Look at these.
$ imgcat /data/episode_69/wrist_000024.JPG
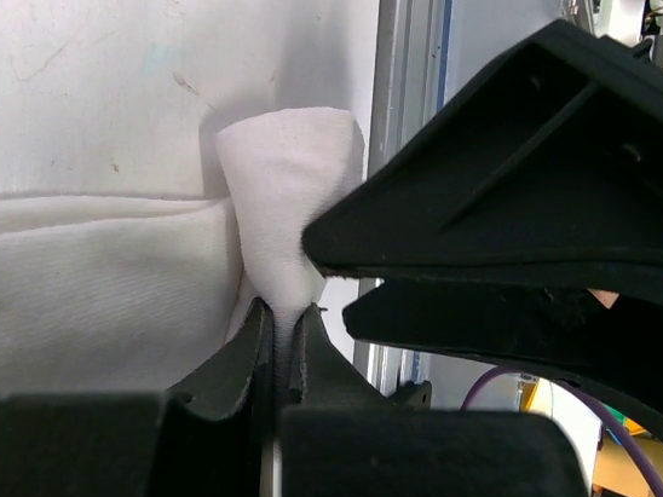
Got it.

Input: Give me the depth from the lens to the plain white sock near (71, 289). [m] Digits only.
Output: 0.11
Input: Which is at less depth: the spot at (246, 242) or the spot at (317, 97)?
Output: spot at (246, 242)
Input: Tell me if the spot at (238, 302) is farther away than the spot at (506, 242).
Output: Yes
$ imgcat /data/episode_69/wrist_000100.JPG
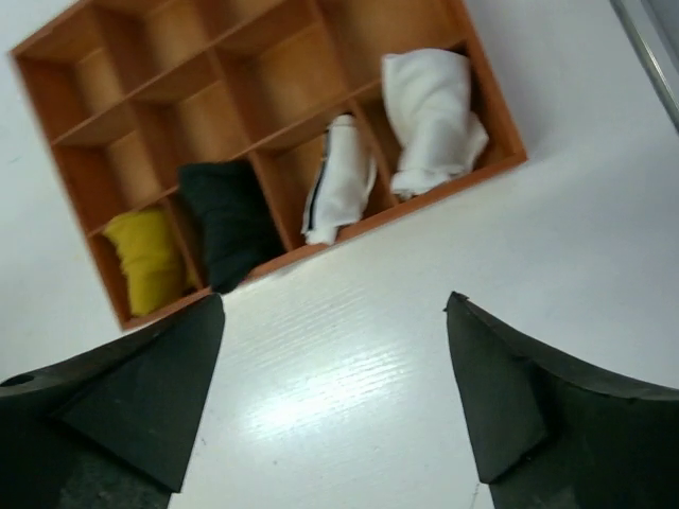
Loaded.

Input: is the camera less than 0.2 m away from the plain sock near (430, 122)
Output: No
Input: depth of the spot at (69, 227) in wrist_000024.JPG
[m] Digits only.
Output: 0.11
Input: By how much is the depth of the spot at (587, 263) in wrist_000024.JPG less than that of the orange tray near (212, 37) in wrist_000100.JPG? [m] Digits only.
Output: 0.22
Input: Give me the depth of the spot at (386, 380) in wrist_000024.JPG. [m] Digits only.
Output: 0.28
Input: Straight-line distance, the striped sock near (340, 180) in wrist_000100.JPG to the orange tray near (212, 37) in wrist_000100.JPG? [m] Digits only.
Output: 0.16
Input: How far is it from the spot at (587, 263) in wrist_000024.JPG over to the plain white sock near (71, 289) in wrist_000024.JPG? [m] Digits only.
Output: 0.12
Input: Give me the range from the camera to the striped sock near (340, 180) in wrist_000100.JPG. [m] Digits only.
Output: 0.29
